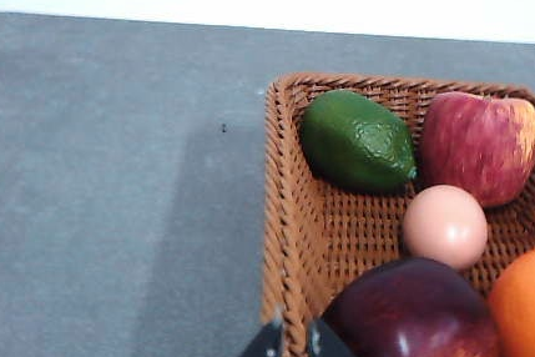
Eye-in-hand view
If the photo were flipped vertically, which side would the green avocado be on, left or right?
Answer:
Right.
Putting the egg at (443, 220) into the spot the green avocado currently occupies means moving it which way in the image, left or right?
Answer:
Left.
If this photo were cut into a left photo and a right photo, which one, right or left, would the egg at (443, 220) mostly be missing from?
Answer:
Left.
